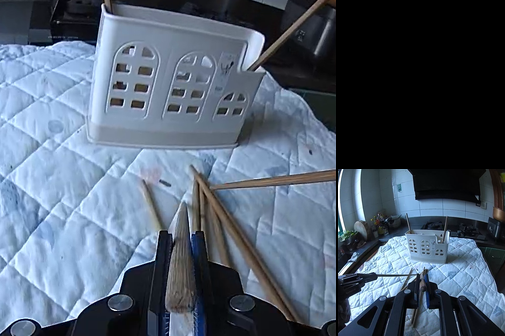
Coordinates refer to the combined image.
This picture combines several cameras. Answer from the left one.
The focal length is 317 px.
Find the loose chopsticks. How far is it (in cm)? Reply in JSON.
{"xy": [234, 231], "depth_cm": 28.5}
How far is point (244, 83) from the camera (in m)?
0.348
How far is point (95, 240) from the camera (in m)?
0.242
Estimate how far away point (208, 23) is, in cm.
34.7
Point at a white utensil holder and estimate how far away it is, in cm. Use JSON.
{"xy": [175, 85], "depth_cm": 31.9}
